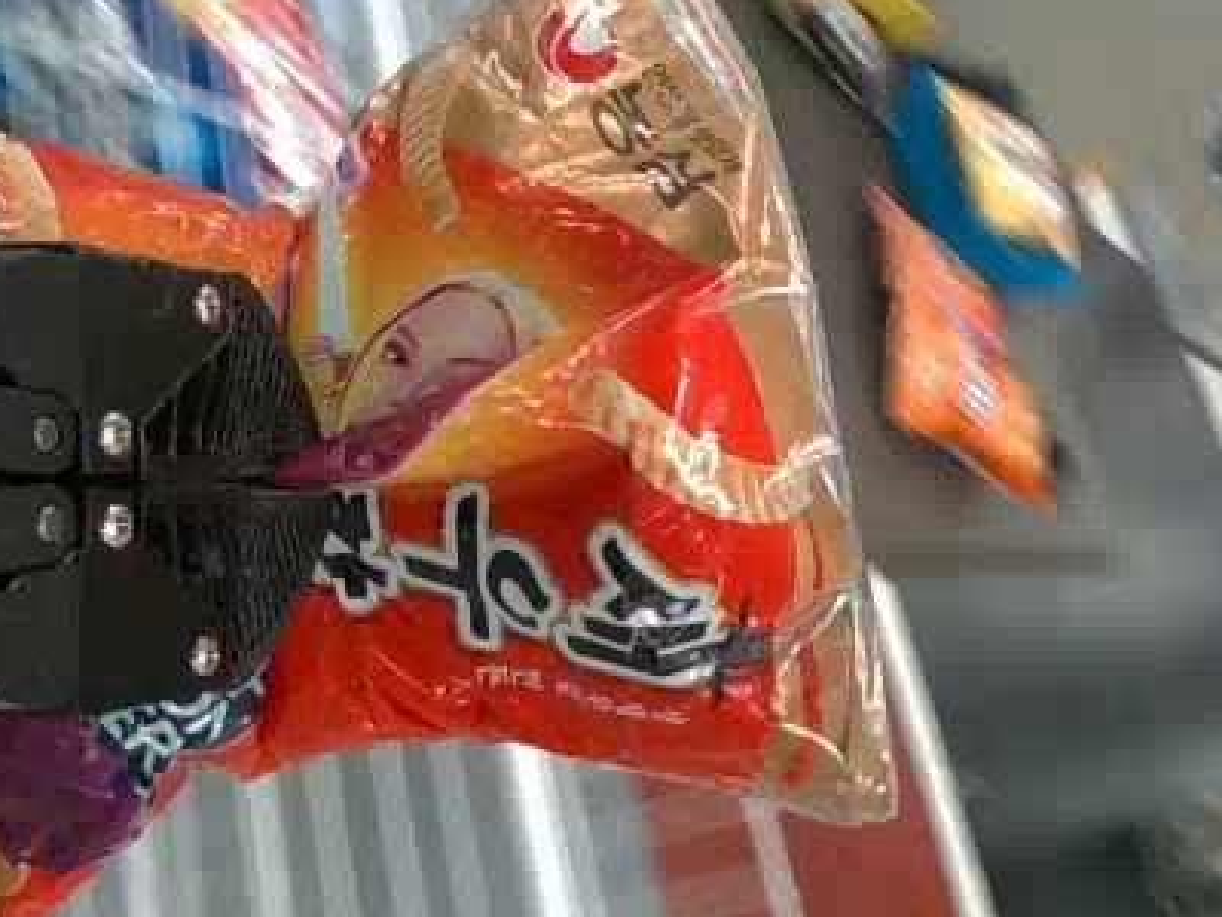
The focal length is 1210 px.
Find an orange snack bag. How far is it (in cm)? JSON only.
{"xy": [954, 389], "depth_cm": 119.2}
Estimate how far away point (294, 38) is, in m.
0.490
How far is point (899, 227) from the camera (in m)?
1.288
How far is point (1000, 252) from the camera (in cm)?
145.3
